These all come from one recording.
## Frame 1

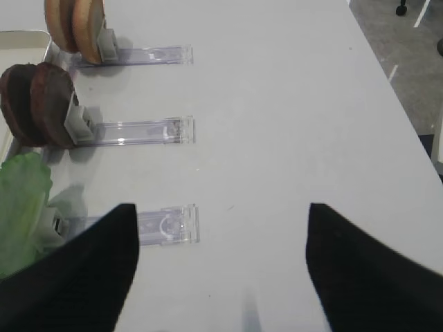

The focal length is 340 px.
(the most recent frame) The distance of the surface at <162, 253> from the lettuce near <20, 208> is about 128 millimeters.
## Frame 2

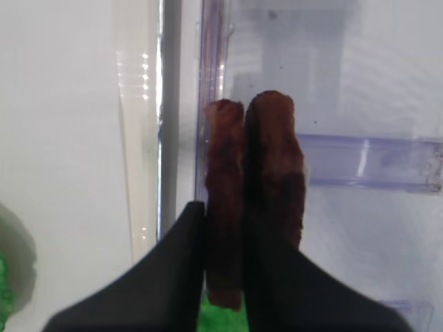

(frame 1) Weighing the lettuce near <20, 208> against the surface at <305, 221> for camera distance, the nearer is the lettuce near <20, 208>.
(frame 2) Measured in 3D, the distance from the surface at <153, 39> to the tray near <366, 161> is 153 millimeters.
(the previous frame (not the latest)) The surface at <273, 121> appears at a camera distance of 427 millimeters.
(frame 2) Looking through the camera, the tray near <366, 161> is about 221 millimeters away.
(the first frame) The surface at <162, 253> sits 325 millimeters from the camera.
